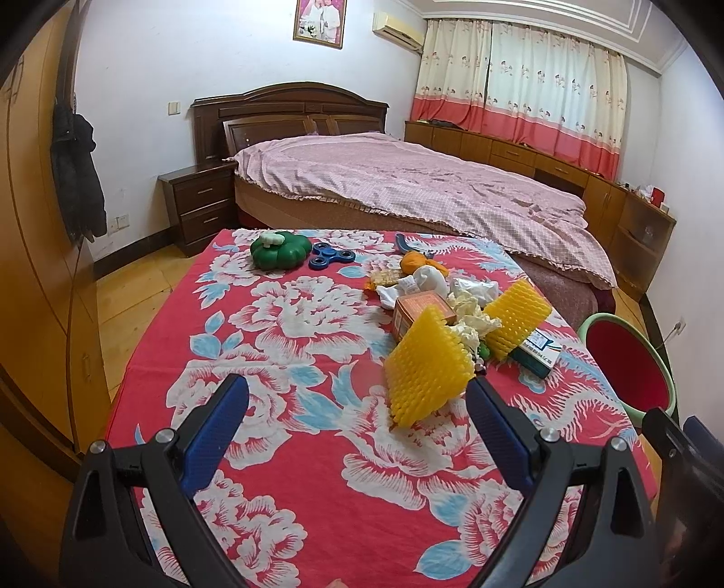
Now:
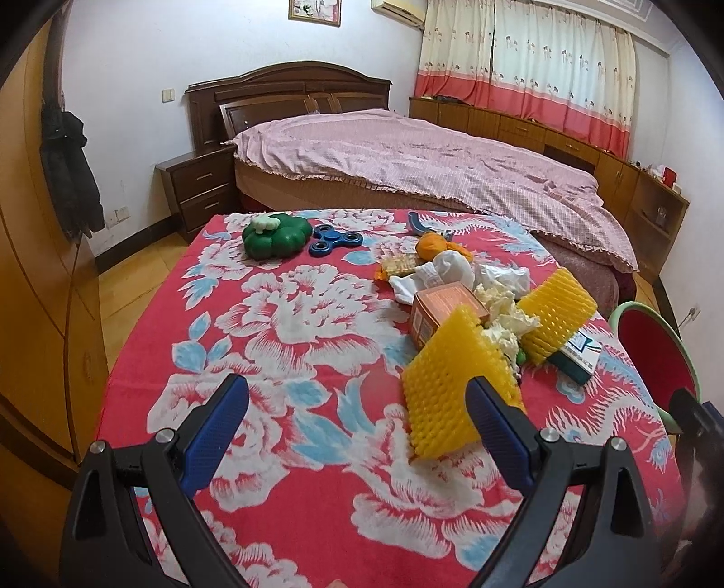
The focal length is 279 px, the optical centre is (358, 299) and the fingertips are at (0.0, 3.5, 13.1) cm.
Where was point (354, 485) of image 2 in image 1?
[344, 446]
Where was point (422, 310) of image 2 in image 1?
[401, 311]
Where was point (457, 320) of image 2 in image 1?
[424, 317]
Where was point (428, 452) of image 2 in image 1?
[404, 420]
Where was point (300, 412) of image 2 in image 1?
[301, 390]
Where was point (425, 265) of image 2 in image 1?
[406, 277]
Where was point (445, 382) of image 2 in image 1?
[416, 364]
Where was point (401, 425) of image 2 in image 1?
[383, 402]
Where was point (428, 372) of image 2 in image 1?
[403, 357]
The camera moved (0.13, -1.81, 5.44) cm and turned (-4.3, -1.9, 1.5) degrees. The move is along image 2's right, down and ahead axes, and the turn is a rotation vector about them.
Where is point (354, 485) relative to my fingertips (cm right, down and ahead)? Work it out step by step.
Same point in image 1: (344, 446)
Lens distortion: too large to triangulate
Depth: about 14.7 cm
Right of the camera: about -0.3 cm
Down from the camera: about 11.7 cm
From the fingertips = (right, down, depth) - fingertips = (-0.3, 11.7, 14.7) - (0.0, 3.5, 13.1) = (-0.3, 8.2, 1.6) cm
Between the fingers? no
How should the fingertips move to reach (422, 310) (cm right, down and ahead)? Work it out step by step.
Same point in image 1: (401, 311)
Lens distortion: small
Without the rotation = (401, 311) rotated by (4.3, 1.9, -1.5) degrees = (411, 289)
Shift in y = 289 - 310 = -21 px
Pixels from centre = 289 - 299 = -10 px
Depth = (focal length * move down - pixels from centre * move ahead) / shift = (279 * (-1.81) - (-10) * 5.44) / (-21) = (-504.99 - (-54.4)) / (-21) = -450.59 / (-21) = 21.5 cm
Right of the camera = (x - centre x) * depth / focal length = (422 - 358) * 21.5 / 279 = 4.9 cm
Down from the camera = (y - centre y) * depth / focal length = (310 - 299) * 21.5 / 279 = 0.8 cm
From the fingertips = (right, down, depth) - fingertips = (4.9, 0.8, 21.5) - (0.0, 3.5, 13.1) = (4.9, -2.7, 8.4) cm
Between the fingers? no
